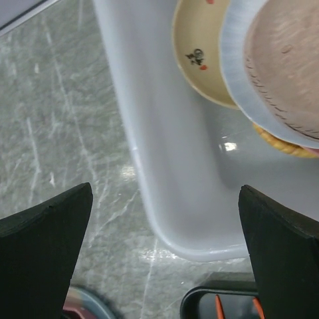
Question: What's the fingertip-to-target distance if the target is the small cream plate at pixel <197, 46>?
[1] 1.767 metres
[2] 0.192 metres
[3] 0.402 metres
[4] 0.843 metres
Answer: 2

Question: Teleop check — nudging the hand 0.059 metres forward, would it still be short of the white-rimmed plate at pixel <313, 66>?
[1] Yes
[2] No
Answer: 1

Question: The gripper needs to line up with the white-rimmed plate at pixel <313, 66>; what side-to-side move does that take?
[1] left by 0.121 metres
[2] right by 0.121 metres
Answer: 2

